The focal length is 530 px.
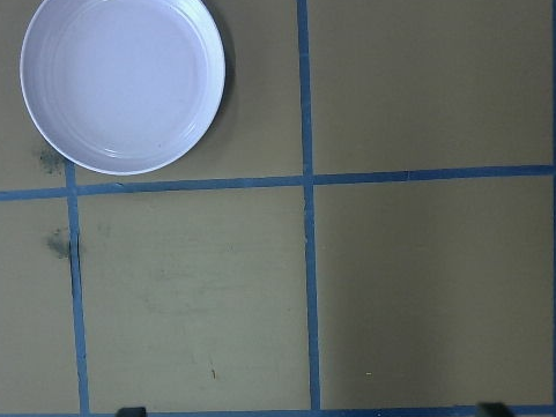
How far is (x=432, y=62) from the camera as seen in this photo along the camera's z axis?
0.523m

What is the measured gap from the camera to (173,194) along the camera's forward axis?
539 mm

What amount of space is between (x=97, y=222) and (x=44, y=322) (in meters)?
0.121

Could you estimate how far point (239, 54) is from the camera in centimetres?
53.0

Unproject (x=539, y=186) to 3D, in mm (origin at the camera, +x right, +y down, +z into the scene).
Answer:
(253, -21, 523)

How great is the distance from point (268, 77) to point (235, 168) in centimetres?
9.5

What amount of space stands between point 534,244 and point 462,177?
96 millimetres

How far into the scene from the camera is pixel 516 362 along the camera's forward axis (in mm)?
531

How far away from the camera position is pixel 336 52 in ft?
1.726

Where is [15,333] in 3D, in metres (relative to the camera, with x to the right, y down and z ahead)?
(-0.275, 0.131, 0.552)

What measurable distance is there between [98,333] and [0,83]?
0.274 meters

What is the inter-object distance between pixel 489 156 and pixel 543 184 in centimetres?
5.9

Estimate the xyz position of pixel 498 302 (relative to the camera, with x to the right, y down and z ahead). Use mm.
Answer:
(218, 93, 530)

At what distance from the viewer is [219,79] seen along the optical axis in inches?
20.21

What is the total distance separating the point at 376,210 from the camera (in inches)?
20.90

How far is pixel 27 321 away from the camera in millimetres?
551

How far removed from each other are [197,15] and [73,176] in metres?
0.202

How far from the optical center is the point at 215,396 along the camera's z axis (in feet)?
1.790
